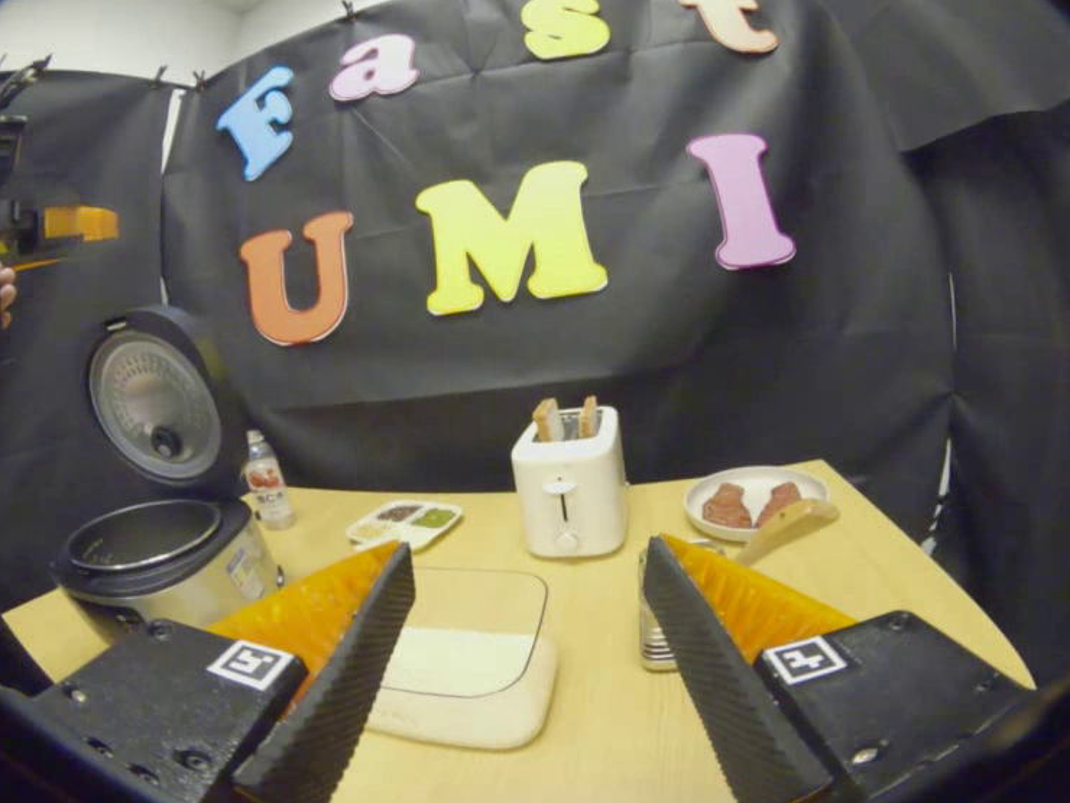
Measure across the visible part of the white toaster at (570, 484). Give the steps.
True size ≈ 12.6 cm
Edge pixels: (517, 491), (624, 477)
Apparent size = sqrt((624 - 517)^2 + (491 - 477)^2) = 108 px
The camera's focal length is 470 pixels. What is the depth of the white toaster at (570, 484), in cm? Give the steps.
Depth = focal length * true size / apparent size = 470 * 12.6 / 108 = 54.8 cm
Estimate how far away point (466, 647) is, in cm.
31.8
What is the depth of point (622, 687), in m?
0.283
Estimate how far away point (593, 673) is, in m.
0.308
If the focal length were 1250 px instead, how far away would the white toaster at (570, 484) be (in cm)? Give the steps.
Depth = focal length * true size / apparent size = 1250 * 12.6 / 108 = 145.8 cm
